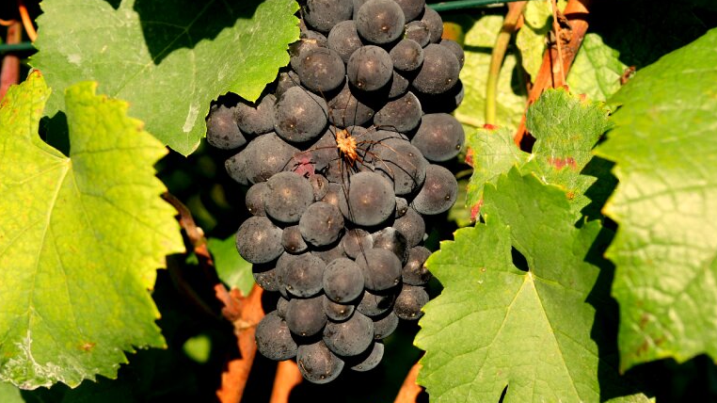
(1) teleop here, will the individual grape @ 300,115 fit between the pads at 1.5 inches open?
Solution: yes
